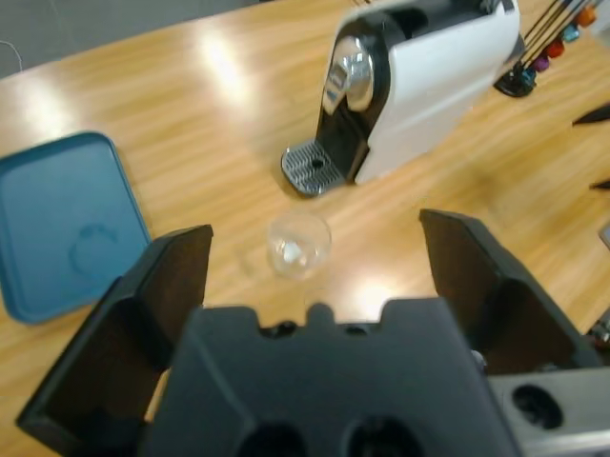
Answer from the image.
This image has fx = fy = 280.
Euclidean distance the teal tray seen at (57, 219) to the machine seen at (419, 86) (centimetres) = 45.7
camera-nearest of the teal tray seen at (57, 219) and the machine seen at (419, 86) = machine
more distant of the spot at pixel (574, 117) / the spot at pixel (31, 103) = spot at pixel (574, 117)
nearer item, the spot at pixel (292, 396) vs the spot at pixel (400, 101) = spot at pixel (292, 396)
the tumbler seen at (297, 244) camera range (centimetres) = 39.8
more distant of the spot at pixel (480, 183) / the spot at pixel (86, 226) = spot at pixel (480, 183)
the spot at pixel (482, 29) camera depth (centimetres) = 28.3
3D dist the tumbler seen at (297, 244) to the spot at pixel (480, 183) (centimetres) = 33.6
